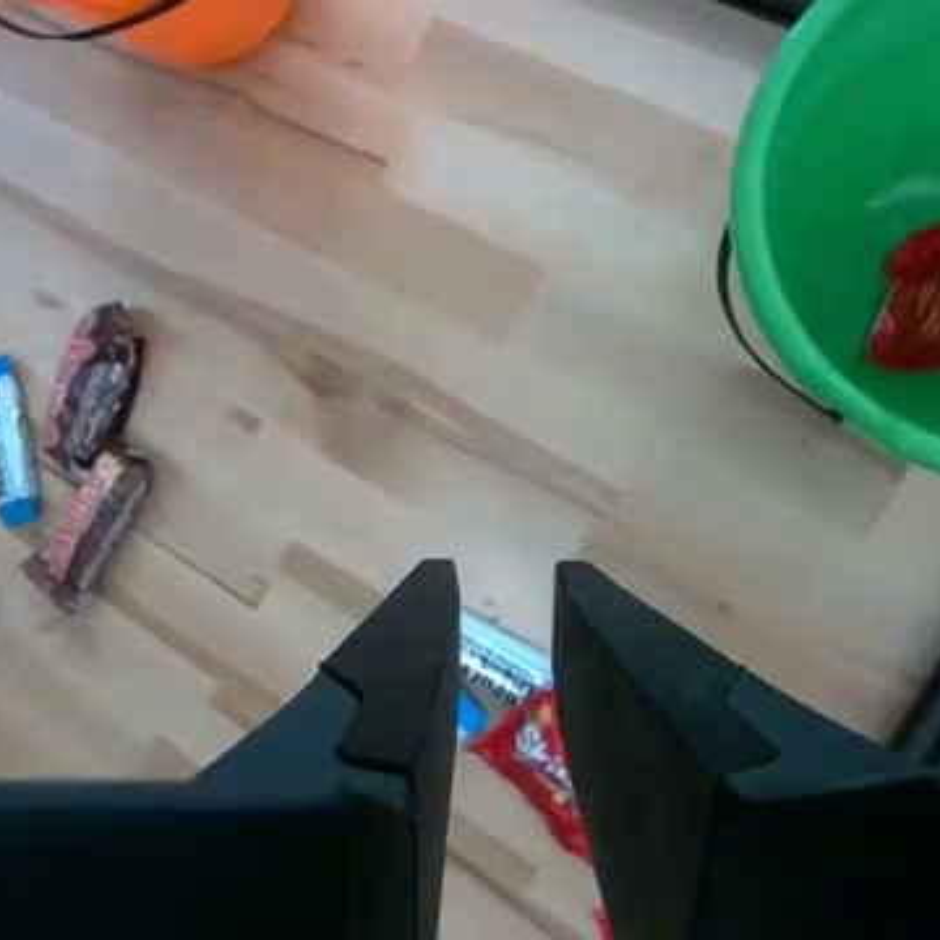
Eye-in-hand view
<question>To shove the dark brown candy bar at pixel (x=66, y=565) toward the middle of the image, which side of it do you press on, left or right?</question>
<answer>left</answer>
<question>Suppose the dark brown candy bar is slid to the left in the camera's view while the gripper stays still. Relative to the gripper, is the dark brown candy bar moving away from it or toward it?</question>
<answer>away from it</answer>
